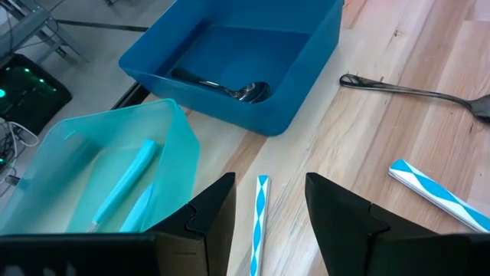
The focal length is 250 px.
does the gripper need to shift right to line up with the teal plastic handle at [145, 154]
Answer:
No.
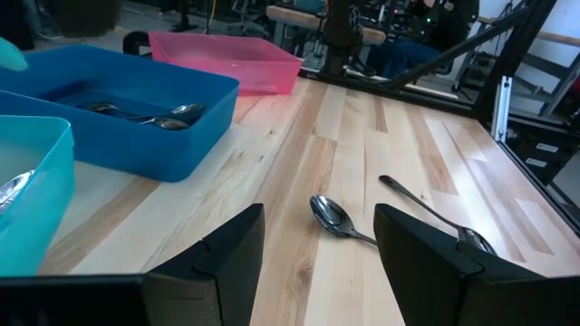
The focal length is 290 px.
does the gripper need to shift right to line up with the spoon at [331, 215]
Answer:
Yes.
